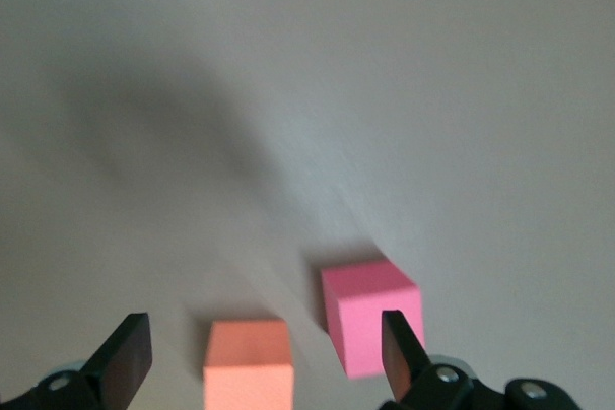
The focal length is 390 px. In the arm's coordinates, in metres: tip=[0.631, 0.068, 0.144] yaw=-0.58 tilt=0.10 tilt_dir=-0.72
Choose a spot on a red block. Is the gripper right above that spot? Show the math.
Red block: pixel (365, 311)
Where the gripper would land: (257, 224)
Error right in the image ~ 0.071 m
Error up in the image ~ -0.049 m
Image right, in the arm's axes = (cos(yaw), sin(yaw)) = (cos(-0.58), sin(-0.58)) = (0.836, -0.548)
Image up, in the arm's axes = (-sin(yaw), cos(yaw)) = (0.548, 0.836)
Move = error right * image right + error up * image up = 0.071 * (0.836, -0.548) + (-0.049) * (0.548, 0.836) = (0.033, -0.080) m
New position = tip + move = (0.631, 0.068) + (0.033, -0.080) = (0.664, -0.012) m
Length of the move = sqrt(0.033**2 + (-0.080)**2) = 0.087 m
Lined up (within 0.02 m)? 0.087 >= 0.02, so no
